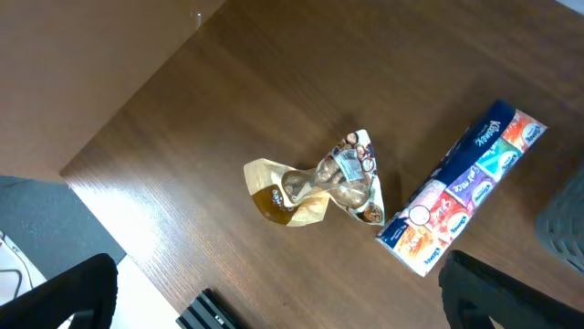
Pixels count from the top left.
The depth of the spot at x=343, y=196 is 43.4 cm.
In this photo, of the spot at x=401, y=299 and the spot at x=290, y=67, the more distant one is the spot at x=290, y=67.
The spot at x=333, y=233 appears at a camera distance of 46.8 cm.
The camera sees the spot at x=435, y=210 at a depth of 39.8 cm.
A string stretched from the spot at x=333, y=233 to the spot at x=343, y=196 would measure 7.1 cm.
